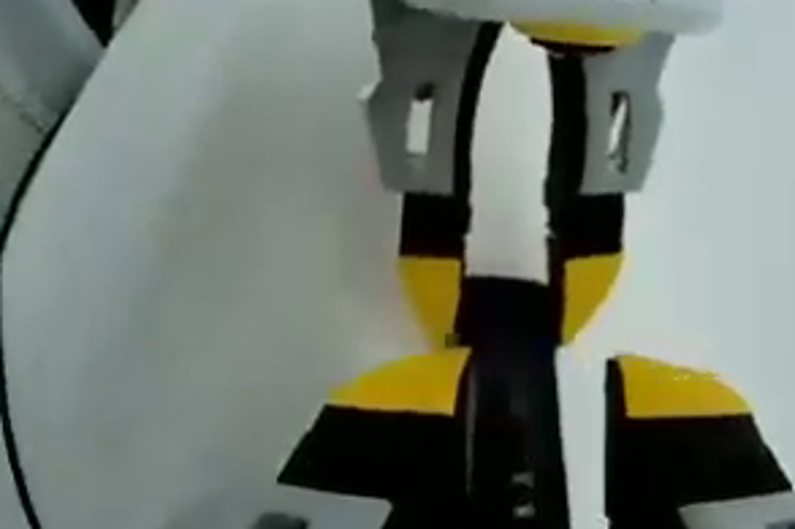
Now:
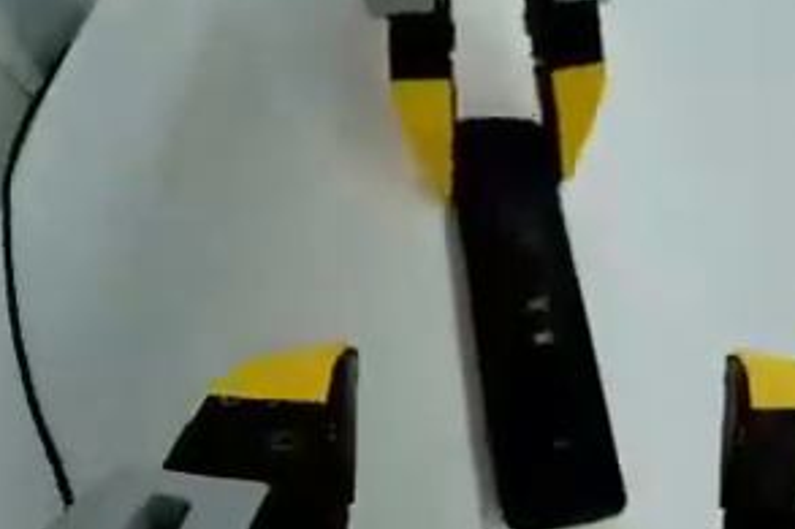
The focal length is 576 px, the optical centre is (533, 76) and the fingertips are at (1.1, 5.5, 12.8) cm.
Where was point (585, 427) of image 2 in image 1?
out of view
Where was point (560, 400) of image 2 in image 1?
out of view
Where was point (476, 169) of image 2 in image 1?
[475, 327]
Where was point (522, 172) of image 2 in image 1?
[521, 333]
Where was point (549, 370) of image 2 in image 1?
out of view
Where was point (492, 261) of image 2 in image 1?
[481, 430]
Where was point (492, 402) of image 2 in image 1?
out of view
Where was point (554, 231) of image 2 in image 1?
[545, 398]
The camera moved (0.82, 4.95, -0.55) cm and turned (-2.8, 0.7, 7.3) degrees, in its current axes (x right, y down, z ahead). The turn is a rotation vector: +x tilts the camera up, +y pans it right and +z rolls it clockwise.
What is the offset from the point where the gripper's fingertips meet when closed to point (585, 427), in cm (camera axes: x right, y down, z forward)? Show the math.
In image 1: out of view, so can't triangulate
Depth by eye: about 14.7 cm
Right of the camera: about 1.5 cm
Down from the camera: about 10.4 cm
From the fingertips = (right, down, depth) - fingertips = (1.5, 10.4, 14.7) - (1.1, 5.5, 12.8) = (0.4, 4.9, 1.9) cm
Between the fingers? no
